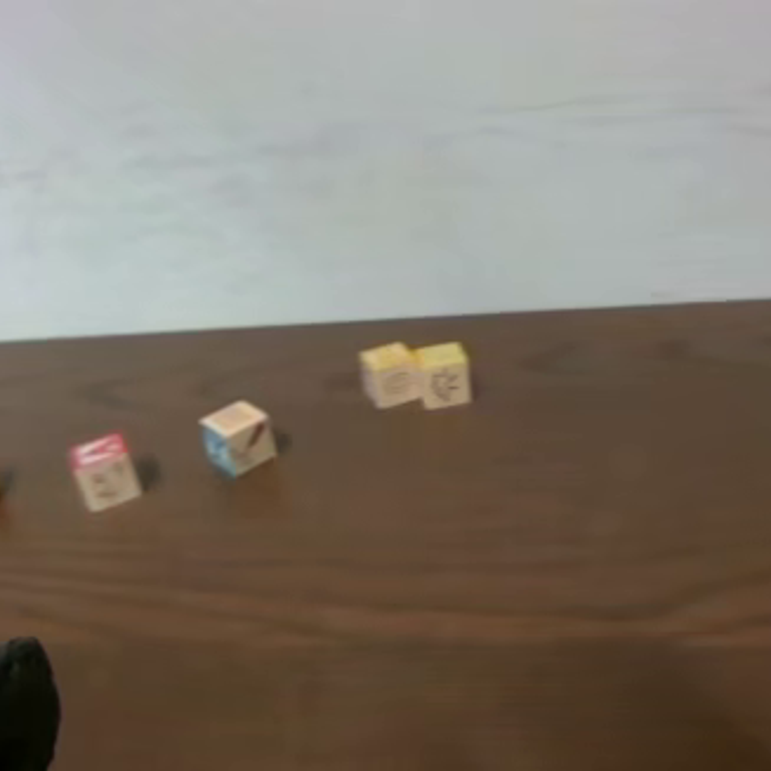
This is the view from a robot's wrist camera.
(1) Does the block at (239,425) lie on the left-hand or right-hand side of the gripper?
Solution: Left
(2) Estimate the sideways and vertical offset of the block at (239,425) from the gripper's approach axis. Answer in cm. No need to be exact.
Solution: 10 cm to the left; 11 cm down
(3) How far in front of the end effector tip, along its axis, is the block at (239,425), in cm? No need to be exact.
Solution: 33 cm
